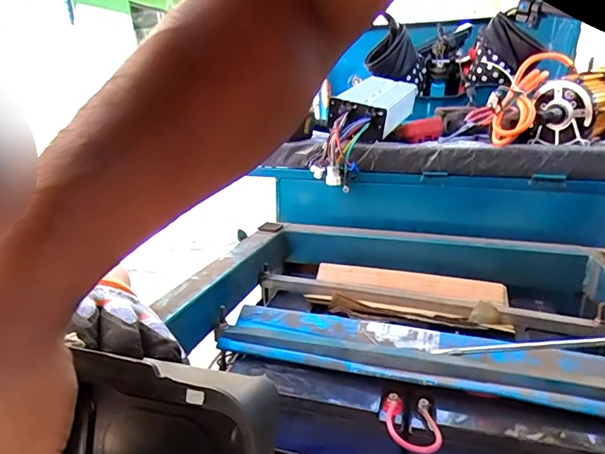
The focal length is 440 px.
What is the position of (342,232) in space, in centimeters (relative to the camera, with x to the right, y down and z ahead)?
(8.0, 1.2, 88.0)

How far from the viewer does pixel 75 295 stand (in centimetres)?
17.9

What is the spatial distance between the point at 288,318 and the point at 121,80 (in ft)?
1.630

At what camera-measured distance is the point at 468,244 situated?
2.643 feet

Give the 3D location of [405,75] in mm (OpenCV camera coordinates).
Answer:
(371, -546, 1577)

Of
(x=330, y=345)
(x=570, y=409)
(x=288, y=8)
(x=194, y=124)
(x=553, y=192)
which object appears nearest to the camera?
(x=194, y=124)

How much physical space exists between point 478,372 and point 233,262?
1.288 ft

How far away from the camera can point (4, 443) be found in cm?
15.2

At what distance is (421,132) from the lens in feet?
2.921

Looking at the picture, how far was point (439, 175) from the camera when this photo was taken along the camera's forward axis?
863 mm

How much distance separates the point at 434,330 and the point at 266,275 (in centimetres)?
31.4

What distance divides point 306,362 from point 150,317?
304 mm

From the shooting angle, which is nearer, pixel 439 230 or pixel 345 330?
pixel 345 330

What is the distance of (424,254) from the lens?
0.823 m

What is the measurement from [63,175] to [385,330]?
51.1 cm

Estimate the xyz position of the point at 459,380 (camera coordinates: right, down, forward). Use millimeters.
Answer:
(185, 181, 516)

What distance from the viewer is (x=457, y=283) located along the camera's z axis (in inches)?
29.48

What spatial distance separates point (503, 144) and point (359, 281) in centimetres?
36.9

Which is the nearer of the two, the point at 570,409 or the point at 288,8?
the point at 288,8

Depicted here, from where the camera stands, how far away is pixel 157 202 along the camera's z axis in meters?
0.209

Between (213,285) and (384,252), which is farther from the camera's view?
(384,252)

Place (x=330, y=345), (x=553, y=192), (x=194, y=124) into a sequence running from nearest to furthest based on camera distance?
1. (x=194, y=124)
2. (x=330, y=345)
3. (x=553, y=192)

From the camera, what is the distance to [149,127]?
203 millimetres
